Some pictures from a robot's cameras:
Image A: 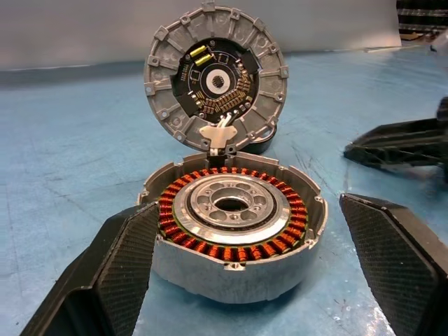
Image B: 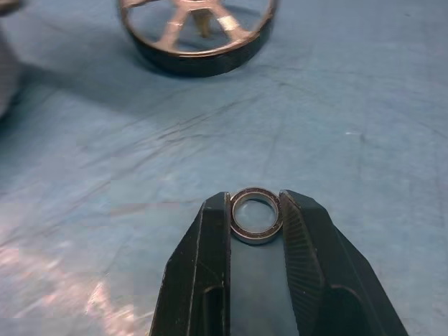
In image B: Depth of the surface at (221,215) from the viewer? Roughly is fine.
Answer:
The depth is 8 centimeters.
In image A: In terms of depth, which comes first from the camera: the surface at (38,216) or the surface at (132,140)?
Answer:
The surface at (38,216) is nearer.
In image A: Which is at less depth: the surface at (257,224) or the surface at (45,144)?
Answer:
the surface at (257,224)
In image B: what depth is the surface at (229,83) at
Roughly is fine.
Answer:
The depth is 15 centimeters.
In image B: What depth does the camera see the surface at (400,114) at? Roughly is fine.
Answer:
14 centimeters from the camera.
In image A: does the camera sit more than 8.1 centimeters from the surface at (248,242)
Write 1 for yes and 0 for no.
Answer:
1
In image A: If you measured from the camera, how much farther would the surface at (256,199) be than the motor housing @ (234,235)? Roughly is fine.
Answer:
Depth difference is 2 centimeters.
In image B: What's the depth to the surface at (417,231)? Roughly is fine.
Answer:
That's 10 centimeters.
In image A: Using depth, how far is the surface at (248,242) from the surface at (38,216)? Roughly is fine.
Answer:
Looks like 13 centimeters.
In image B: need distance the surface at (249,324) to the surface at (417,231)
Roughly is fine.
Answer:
approx 7 centimeters
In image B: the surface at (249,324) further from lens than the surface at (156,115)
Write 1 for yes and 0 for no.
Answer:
0
